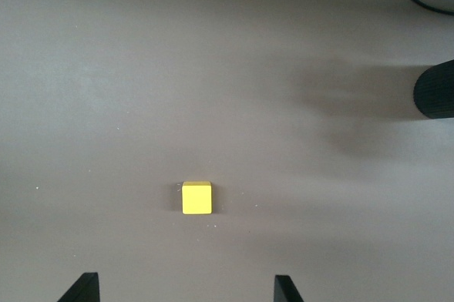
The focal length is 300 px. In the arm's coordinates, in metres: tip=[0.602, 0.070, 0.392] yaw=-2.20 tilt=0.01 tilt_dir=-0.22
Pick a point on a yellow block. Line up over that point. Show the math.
Yellow block: at (196, 192)
Spot straight below the gripper: (202, 187)
Offset right in the image ≈ -0.011 m
Offset up in the image ≈ -0.008 m
Image right, in the arm's axes = (cos(yaw), sin(yaw)) = (cos(-2.20), sin(-2.20)) = (-0.589, -0.808)
Image up, in the arm's axes = (-sin(yaw), cos(yaw)) = (0.808, -0.589)
Move = offset right * image right + offset up * image up = -0.011 * (-0.589, -0.808) + (-0.008) * (0.808, -0.589) = (0.000, 0.014) m
Goal = tip + move = (0.602, 0.070) + (0.000, 0.014) = (0.602, 0.084) m
Length of the move = sqrt(0.000^2 + 0.014^2) = 0.014 m
Lined up already (within 0.02 m)? 0.014 < 0.02, so yes
